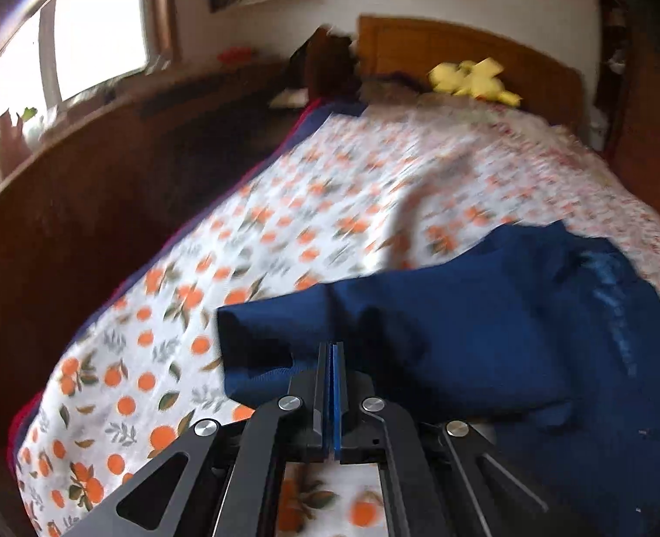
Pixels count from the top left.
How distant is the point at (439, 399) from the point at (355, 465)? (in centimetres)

8.1cm

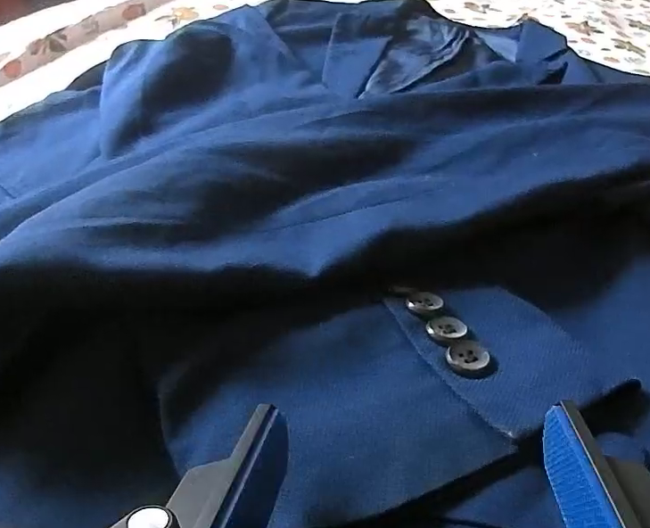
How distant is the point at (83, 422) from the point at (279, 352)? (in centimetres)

7.0cm

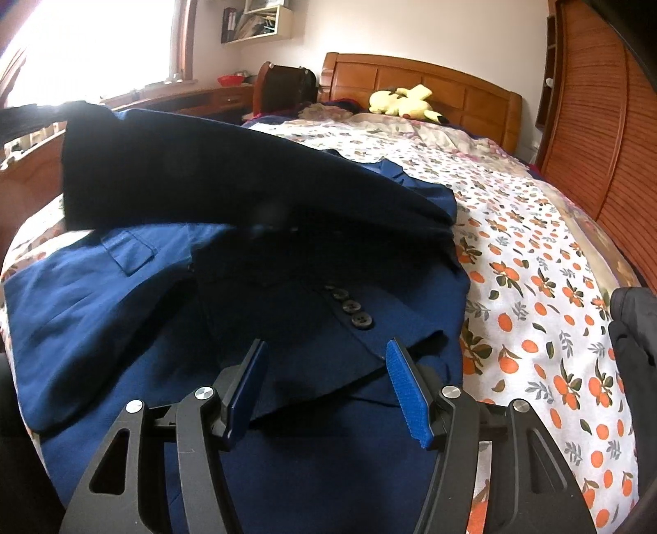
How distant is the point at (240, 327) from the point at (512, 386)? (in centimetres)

21.7cm

